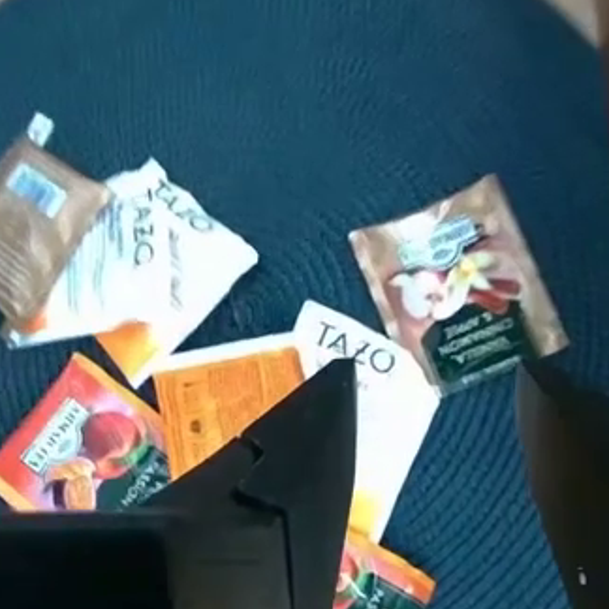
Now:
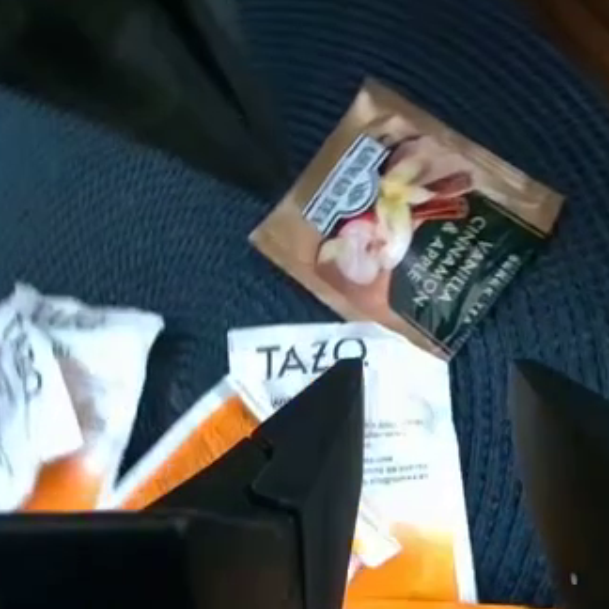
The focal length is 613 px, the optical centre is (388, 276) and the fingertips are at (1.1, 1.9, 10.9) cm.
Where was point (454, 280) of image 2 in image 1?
[472, 351]
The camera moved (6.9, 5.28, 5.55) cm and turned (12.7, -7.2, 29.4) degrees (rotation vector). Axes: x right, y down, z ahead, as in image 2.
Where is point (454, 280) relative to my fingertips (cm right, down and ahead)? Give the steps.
In image 1: (472, 351)
Lens distortion: small
Without the rotation = (472, 351) rotated by (-12.7, 7.2, -29.4) degrees = (619, 417)
Parallax in x = 619 - 454 = 165 px
Pixels from centre = 619 - 388 = 231 px
Depth = (focal length * move right - pixels from centre * move ahead) / parallax = (613 * 6.9 - 231 * 5.55) / 165 = (4229.7 - 1282.05) / 165 = 2947.65 / 165 = 17.9 cm
Right of the camera = (x - centre x) * depth / focal length = (454 - 388) * 17.9 / 613 = 1.9 cm
Down from the camera = (y - centre y) * depth / focal length = (280 - 276) * 17.9 / 613 = 0.1 cm
Offset = (right, down, depth) - fingertips = (1.9, 0.1, 17.9) - (1.1, 1.9, 10.9) = (0.8, -1.8, 7.0) cm
Is that point where the fingertips would close? no
